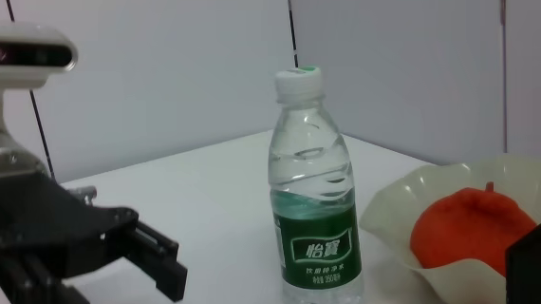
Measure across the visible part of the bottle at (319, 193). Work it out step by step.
Actual span ≈ 5.8 cm
Edges: (270, 199), (354, 190)
Span in the image = sqrt((354 - 270)^2 + (199 - 190)^2) = 84 px
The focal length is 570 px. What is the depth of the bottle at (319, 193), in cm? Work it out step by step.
Depth = focal length * actual span / span in the image = 570 * 5.8 / 84 = 39.4 cm
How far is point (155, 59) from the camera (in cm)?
85.5
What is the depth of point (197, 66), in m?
0.879
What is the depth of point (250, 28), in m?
0.891
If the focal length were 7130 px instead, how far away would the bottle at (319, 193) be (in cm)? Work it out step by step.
Depth = focal length * actual span / span in the image = 7130 * 5.8 / 84 = 492.3 cm
